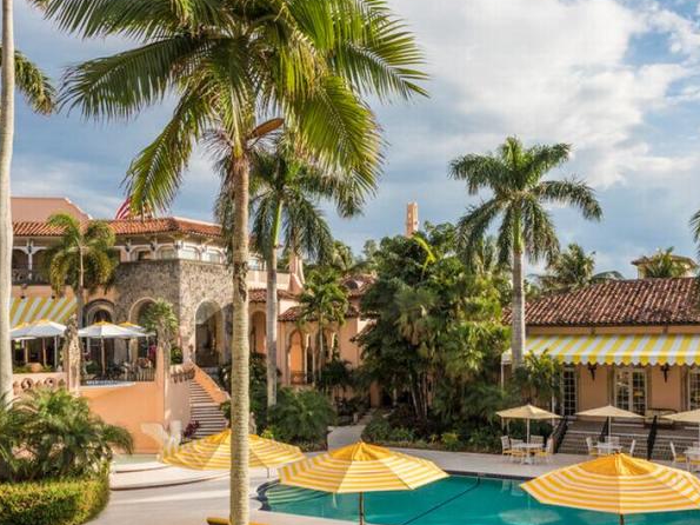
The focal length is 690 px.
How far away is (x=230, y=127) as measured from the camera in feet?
27.6

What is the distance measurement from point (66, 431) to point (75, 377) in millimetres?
13210

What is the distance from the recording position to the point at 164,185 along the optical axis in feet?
32.1

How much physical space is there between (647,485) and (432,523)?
930 centimetres

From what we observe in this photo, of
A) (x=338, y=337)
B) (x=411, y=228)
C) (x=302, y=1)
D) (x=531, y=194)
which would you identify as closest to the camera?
(x=302, y=1)

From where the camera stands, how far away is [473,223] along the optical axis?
3241 centimetres

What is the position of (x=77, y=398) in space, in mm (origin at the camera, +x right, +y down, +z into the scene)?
(-8495, 4247, 21461)

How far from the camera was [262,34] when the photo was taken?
8876mm

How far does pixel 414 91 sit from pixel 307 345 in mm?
38348

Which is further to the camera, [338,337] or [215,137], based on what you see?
[338,337]

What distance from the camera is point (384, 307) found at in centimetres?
3464

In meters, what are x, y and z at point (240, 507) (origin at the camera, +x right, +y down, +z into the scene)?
(-1.33, 2.98, 8.23)

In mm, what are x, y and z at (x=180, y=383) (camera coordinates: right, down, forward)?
(-8996, 6430, 36505)

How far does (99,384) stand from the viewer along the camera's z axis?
35.7 m

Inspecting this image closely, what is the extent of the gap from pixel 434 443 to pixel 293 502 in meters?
10.8

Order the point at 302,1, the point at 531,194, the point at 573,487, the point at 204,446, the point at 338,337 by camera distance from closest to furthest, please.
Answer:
the point at 302,1
the point at 573,487
the point at 204,446
the point at 531,194
the point at 338,337

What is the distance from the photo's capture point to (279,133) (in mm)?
10313

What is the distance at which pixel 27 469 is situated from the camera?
776 inches

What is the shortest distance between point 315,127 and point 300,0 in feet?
5.35

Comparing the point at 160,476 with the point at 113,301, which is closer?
the point at 160,476

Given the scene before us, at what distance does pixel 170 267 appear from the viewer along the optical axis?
4565 cm

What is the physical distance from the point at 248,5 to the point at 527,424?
24482 mm

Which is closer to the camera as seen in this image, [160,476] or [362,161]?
[362,161]
